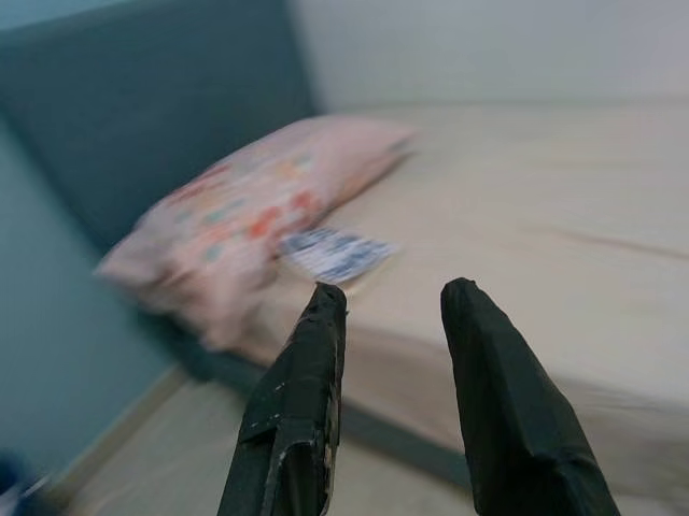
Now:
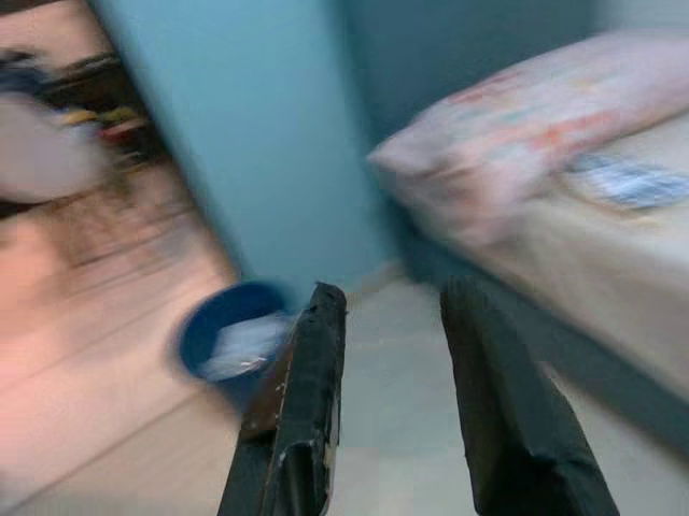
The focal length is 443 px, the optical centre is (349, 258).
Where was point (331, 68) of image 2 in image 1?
[17, 189]
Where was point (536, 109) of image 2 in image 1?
[238, 204]
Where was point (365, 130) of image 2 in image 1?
[90, 243]
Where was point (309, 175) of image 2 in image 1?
[24, 310]
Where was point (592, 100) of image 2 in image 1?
[289, 187]
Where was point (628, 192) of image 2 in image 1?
[330, 274]
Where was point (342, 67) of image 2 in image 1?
[34, 185]
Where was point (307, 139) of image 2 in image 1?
[7, 272]
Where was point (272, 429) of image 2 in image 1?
on the gripper
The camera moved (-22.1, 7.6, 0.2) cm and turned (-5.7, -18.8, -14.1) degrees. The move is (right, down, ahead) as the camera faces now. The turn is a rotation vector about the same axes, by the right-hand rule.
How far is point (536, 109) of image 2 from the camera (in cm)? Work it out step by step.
Same point in image 1: (238, 204)
Lens distortion: small
With the camera's turn undone = (238, 204) rotated by (5.7, 18.8, 14.1) degrees = (406, 153)
Parallax in x = 406 - 536 = -130 px
Pixels from centre = 406 - 349 = 57 px
Depth = (focal length * move right - pixels from centre * move ahead) / parallax = (443 * (-22.1) - 57 * 0.2) / (-130) = (-9790.3 - 11.4) / (-130) = -9801.7 / (-130) = 75.4 cm
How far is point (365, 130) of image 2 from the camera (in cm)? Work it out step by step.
Same point in image 1: (90, 243)
Lens distortion: small
With the camera's turn undone = (90, 243) rotated by (5.7, 18.8, 14.1) degrees = (270, 163)
Parallax in x = 270 - 365 = -95 px
Pixels from centre = 270 - 349 = -79 px
Depth = (focal length * move right - pixels from centre * move ahead) / parallax = (443 * (-22.1) - (-79) * 0.2) / (-95) = (-9790.3 - (-15.8)) / (-95) = -9774.5 / (-95) = 102.9 cm
